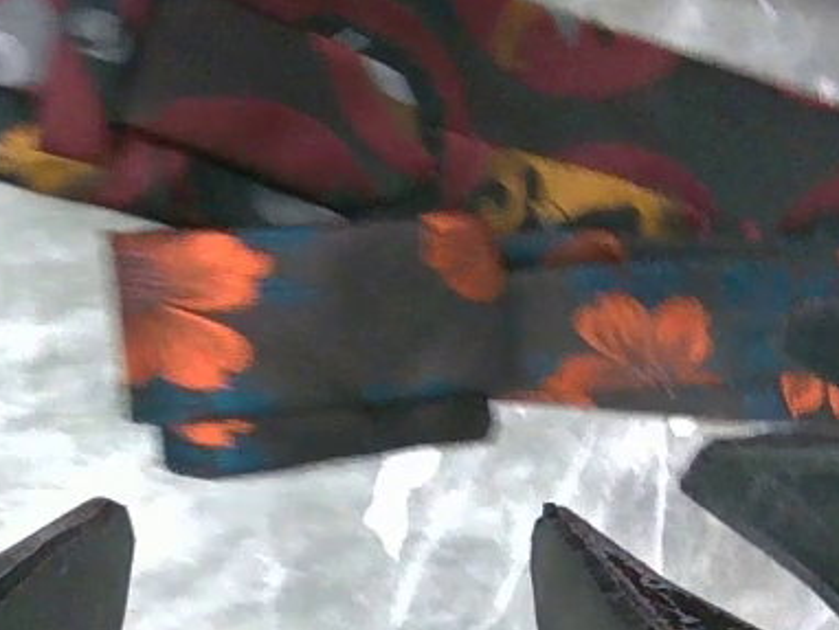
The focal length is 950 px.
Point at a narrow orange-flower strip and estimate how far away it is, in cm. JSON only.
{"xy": [192, 271], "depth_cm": 18.4}
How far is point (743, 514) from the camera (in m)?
0.163
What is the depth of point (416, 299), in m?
0.196
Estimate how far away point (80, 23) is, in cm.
17.9
